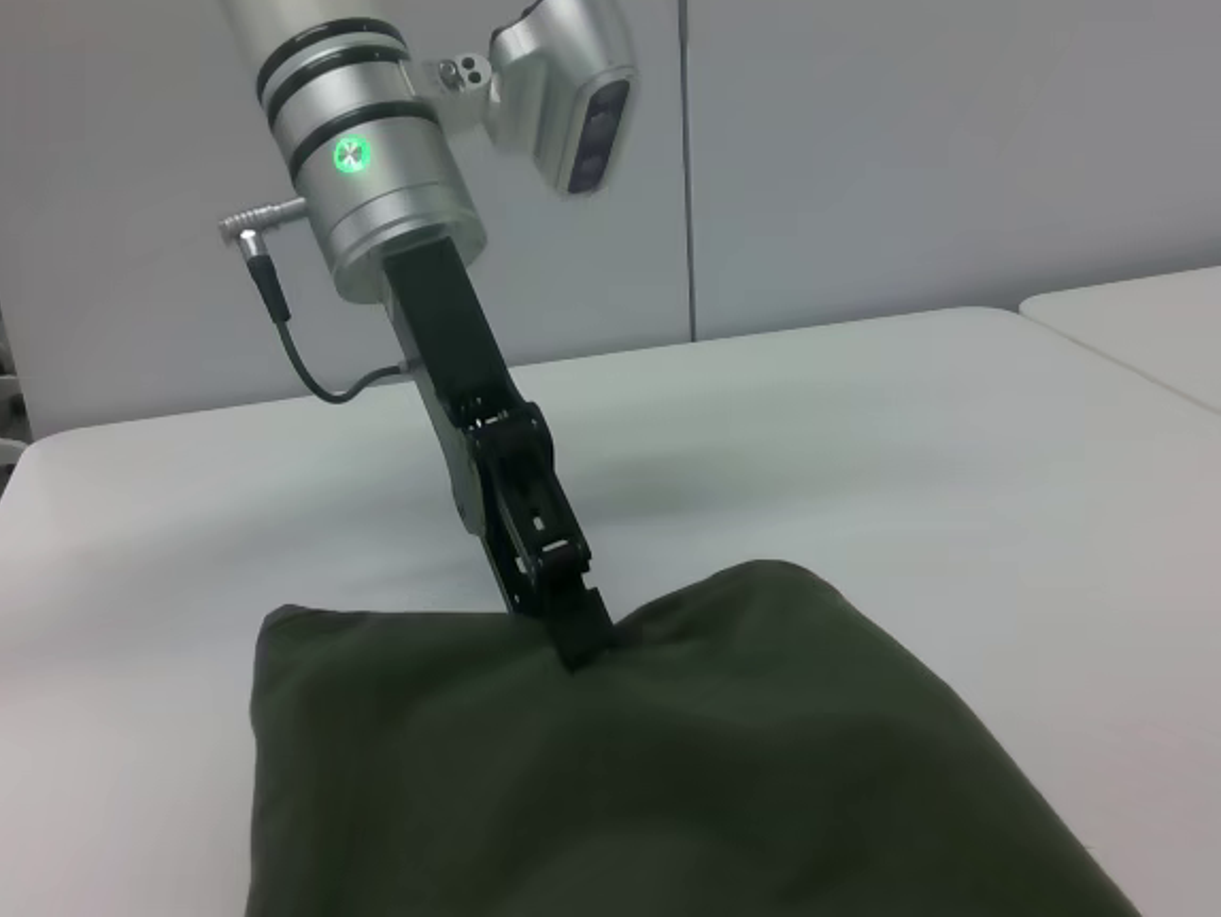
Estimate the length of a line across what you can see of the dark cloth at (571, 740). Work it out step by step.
Real span: about 22.0 cm
Opposite edges: (258, 740), (992, 740)
Apparent span = 992 - 258 = 734 px
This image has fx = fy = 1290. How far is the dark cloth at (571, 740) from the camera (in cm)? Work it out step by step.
Distance = focal length * real span / apparent span = 1290 * 22.0 / 734 = 38.7 cm
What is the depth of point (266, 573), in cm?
55.7
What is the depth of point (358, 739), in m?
0.400
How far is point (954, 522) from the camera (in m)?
0.555
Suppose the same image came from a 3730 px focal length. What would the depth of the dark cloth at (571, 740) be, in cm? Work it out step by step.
Distance = focal length * real span / apparent span = 3730 * 22.0 / 734 = 111.8 cm
